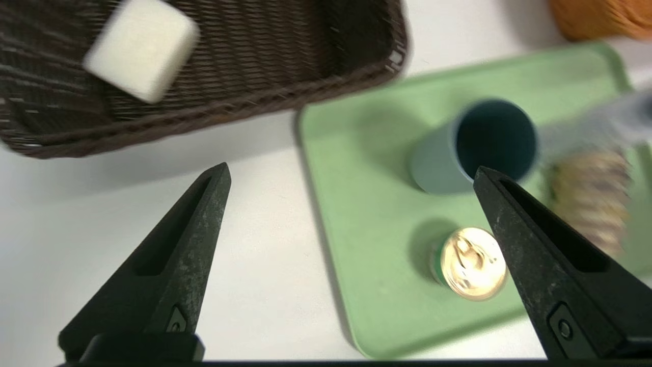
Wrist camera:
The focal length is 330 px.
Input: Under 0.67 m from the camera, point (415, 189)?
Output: Yes
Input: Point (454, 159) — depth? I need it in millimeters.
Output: About 236 mm
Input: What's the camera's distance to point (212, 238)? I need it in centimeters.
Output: About 10.4 cm
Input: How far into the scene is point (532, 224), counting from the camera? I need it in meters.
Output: About 0.091 m
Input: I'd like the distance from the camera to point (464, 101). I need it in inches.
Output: About 14.3 in
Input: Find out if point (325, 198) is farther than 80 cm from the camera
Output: No
